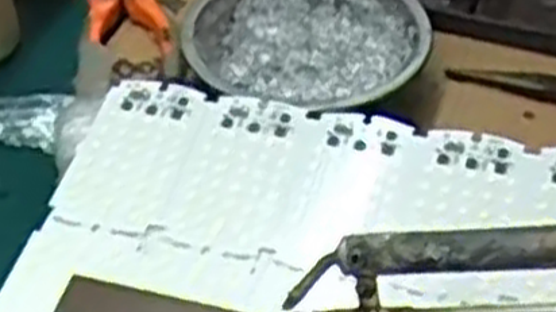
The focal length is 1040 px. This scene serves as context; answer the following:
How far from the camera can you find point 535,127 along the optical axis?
21.57 inches

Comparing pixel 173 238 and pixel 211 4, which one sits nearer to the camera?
pixel 173 238

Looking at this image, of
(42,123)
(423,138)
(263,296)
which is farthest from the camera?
(42,123)

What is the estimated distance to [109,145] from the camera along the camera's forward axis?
46.9 cm

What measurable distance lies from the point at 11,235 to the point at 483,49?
27.9 centimetres

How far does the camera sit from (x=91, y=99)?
528mm

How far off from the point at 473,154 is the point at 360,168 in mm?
49

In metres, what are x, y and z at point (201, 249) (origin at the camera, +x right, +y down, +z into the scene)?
(-0.032, 0.039, 0.433)

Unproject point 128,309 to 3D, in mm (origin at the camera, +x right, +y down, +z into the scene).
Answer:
(-58, 60, 402)

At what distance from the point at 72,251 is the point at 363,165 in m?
0.13

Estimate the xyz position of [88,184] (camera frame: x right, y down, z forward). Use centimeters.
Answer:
(-8.3, 1.2, 45.3)

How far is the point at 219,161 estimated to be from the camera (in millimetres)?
460

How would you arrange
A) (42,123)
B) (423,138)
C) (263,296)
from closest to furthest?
(263,296) → (423,138) → (42,123)

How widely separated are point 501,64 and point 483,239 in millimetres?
303

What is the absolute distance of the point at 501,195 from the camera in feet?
1.44

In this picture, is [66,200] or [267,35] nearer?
[66,200]

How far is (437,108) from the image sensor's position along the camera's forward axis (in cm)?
56.9

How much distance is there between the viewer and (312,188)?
0.45 meters

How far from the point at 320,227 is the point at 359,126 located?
0.188 ft

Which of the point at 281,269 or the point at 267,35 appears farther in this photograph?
the point at 267,35

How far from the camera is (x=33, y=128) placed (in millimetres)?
531

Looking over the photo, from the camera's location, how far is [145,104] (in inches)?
19.01

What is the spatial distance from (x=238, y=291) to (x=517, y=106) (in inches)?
8.41
